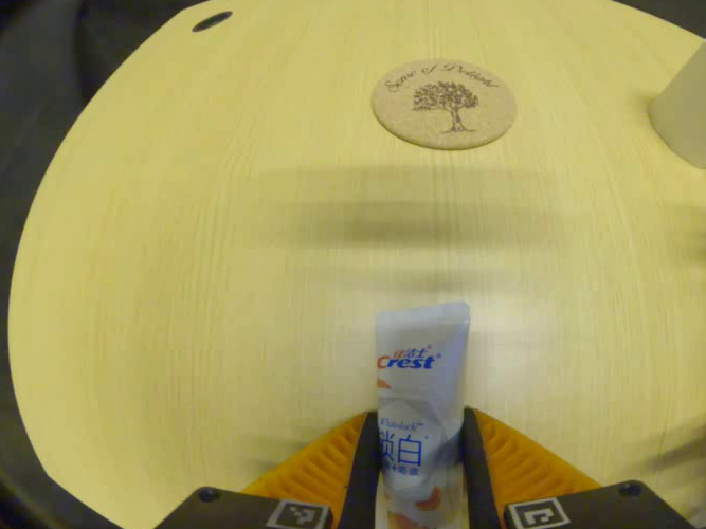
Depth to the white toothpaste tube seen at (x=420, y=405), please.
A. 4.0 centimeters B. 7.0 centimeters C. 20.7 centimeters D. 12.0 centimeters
D.
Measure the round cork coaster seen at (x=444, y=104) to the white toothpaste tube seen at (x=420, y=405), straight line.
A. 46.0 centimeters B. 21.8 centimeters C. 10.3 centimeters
B.
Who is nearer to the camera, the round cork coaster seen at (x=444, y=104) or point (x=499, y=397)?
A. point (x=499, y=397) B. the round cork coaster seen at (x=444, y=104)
A.
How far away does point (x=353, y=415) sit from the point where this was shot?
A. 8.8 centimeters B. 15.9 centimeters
B.
